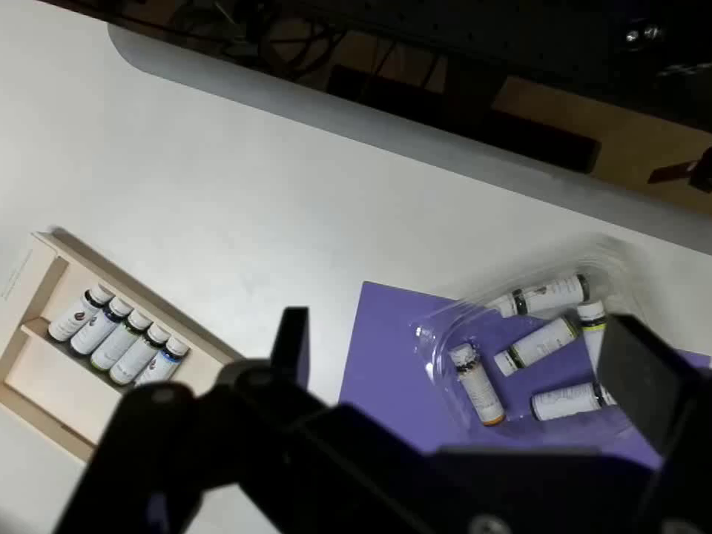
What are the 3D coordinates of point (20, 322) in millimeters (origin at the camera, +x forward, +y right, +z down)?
(546, -337, 56)

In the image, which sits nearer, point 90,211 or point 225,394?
point 225,394

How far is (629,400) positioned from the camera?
0.470 ft

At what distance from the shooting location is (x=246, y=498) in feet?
1.90

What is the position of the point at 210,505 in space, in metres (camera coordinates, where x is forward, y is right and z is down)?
(0.585, -0.157, 0.257)

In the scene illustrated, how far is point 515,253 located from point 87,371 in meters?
0.43

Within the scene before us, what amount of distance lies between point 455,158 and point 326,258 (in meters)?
0.16

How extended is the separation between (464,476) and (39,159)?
0.61 meters

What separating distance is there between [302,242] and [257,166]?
0.09 metres

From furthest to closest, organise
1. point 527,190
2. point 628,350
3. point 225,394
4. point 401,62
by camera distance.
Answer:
point 401,62 → point 527,190 → point 628,350 → point 225,394

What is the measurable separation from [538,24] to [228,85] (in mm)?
298

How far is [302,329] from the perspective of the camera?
142mm

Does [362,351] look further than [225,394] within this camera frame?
Yes

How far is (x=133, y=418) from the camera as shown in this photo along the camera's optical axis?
3.96 inches

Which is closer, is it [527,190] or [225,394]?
[225,394]

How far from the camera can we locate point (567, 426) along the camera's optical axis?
0.53 m

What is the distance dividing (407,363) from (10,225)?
444mm

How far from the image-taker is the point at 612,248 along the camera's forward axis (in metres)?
0.51

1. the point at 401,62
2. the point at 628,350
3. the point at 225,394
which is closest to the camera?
the point at 225,394

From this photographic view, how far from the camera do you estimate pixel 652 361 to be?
132 mm

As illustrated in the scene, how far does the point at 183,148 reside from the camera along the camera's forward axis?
550 mm

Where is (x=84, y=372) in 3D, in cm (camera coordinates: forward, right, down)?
(53.6, -26.8, 10.4)

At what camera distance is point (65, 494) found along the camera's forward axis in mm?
600
